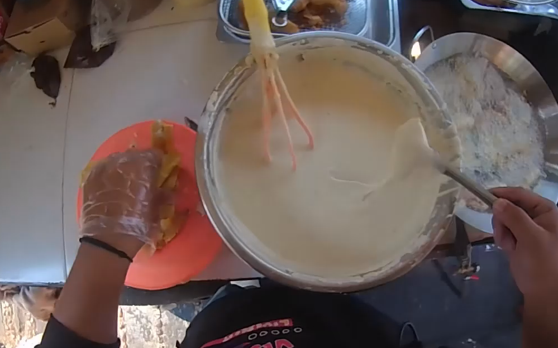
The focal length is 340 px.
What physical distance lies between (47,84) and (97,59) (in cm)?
11.3

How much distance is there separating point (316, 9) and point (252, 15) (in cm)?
20.2

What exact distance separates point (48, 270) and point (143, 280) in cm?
19.4

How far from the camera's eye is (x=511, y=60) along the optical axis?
556 millimetres

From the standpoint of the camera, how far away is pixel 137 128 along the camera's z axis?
0.442 metres

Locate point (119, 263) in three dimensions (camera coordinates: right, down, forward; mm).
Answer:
(-163, 85, 312)

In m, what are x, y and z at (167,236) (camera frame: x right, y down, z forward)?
(-0.150, 0.080, 0.437)

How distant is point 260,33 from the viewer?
1.142 ft

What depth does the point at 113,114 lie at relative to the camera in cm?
48.6

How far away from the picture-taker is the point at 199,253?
0.413 metres

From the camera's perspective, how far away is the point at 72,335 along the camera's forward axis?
0.276 meters

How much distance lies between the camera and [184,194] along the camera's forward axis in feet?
1.507

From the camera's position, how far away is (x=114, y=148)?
433mm

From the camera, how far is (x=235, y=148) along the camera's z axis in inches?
16.07

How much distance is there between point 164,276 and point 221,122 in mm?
203

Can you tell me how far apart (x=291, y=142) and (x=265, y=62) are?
97mm

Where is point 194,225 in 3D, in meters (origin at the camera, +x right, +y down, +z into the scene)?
(-0.114, 0.068, 0.449)
